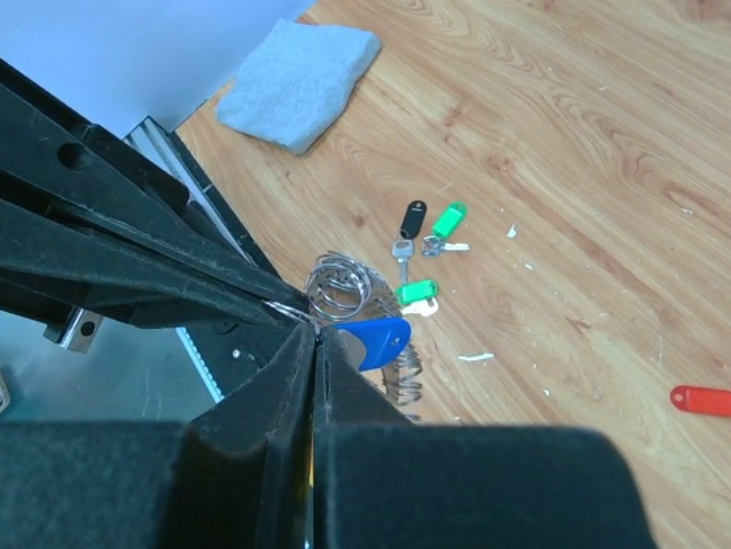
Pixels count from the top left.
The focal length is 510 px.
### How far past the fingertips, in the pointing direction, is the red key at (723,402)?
10.5cm

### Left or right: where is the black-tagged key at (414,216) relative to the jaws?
right

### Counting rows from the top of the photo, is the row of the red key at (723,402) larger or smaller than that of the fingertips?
larger

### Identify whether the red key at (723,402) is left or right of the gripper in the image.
right

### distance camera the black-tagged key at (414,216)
57.8cm

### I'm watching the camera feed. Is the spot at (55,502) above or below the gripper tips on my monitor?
below

